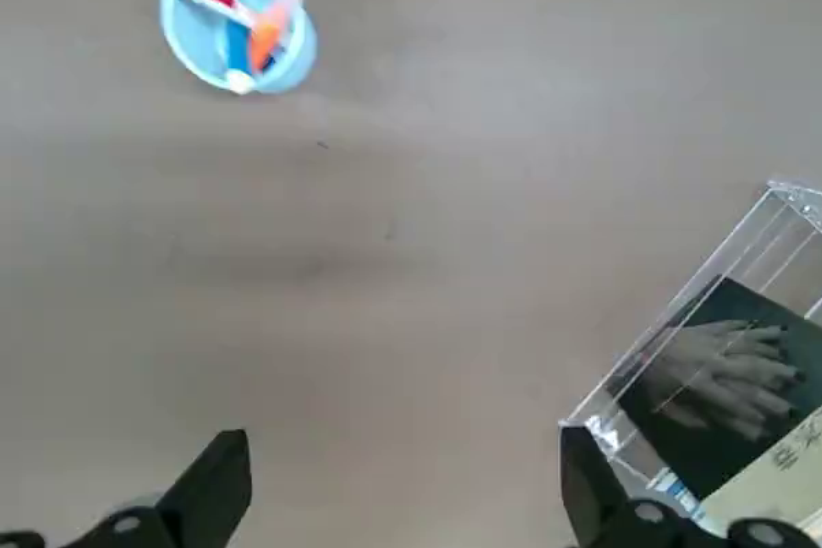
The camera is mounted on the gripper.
In this image, how far are the gripper's fingertips from the book at (746, 380)?

About 37.7 cm.

